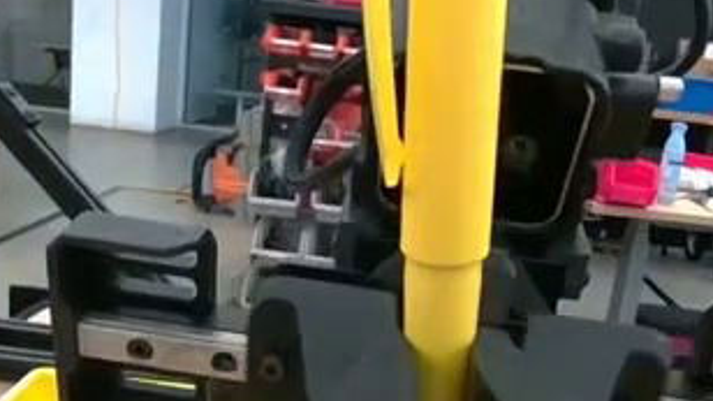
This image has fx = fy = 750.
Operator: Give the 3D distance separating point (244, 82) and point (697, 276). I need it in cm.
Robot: Close to 308.2cm.
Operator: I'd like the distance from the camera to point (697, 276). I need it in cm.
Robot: Its depth is about 409.9cm.
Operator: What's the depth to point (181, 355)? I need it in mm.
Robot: It's roughly 179mm from the lens.
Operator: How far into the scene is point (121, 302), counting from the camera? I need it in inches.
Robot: About 7.2in.
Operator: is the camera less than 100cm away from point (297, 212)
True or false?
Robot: false
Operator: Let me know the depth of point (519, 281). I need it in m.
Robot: I'd say 0.172m.
